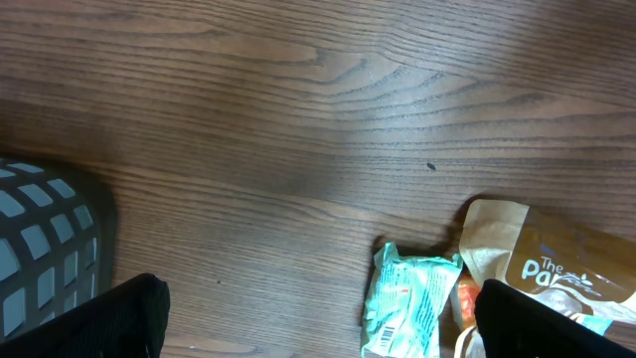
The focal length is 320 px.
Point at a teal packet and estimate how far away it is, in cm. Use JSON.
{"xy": [413, 279], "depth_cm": 26.5}
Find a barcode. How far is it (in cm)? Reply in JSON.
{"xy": [388, 334], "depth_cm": 28.6}
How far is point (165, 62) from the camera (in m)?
0.258
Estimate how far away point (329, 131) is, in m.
0.269
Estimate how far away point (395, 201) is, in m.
0.282
